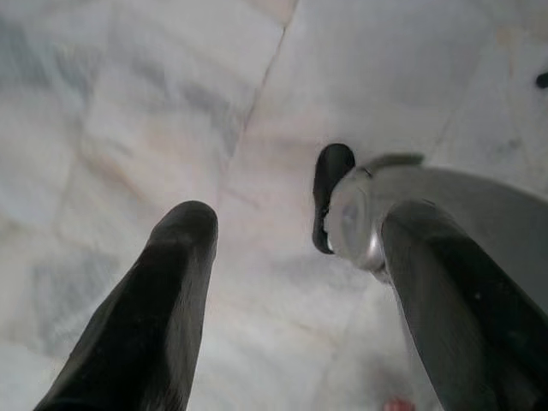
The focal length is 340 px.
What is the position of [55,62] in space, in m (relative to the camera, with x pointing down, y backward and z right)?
(-0.243, -0.588, -0.373)

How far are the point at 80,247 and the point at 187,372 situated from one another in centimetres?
65.5

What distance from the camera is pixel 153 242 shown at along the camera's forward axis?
0.250ft

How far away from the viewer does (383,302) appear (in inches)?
24.31

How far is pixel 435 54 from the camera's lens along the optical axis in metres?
0.559

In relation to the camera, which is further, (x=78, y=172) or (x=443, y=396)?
(x=78, y=172)

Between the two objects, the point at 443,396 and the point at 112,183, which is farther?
the point at 112,183

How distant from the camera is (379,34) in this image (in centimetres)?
55.6

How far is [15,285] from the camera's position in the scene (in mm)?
652

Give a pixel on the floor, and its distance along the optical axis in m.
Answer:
(128, 104), 0.586 m

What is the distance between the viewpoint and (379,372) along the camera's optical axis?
2.089ft

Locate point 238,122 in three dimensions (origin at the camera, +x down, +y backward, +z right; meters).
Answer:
(-0.140, -0.587, -0.061)

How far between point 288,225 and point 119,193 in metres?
0.303

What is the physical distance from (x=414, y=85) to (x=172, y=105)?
401 mm

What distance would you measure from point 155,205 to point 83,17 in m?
0.333

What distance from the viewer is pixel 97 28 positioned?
575mm

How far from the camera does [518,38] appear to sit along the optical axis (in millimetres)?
552

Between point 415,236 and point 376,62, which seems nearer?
point 415,236
